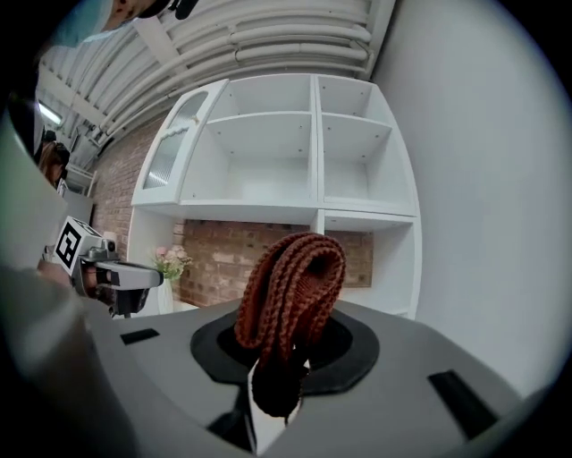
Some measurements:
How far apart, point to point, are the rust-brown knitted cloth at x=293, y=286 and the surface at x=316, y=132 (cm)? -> About 43.0 centimetres.
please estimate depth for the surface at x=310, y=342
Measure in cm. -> About 6.3 centimetres.
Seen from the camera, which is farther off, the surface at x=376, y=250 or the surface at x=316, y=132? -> The surface at x=376, y=250.
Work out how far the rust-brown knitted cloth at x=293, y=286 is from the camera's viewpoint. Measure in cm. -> About 6.0 centimetres.
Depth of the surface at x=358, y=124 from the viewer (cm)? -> About 36.7 centimetres.
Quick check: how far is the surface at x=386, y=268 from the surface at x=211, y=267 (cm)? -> About 77.2 centimetres.
